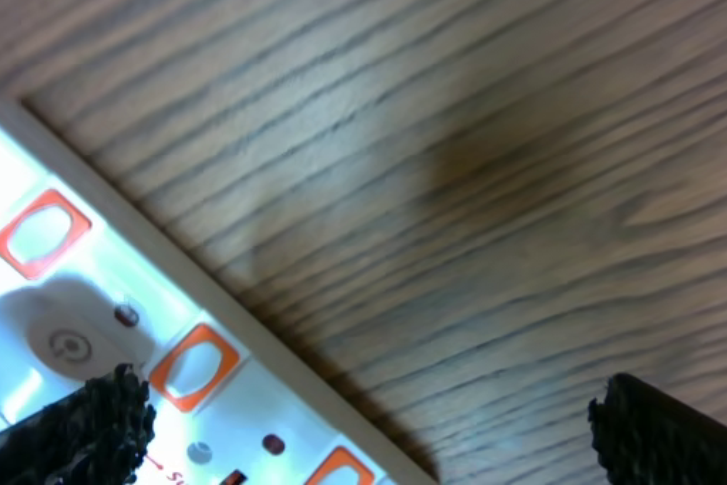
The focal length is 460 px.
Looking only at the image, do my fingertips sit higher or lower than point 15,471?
higher
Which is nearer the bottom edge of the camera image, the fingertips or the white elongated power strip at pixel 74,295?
the fingertips
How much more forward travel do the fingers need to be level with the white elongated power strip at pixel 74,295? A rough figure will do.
1 inch
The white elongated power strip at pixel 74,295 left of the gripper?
yes
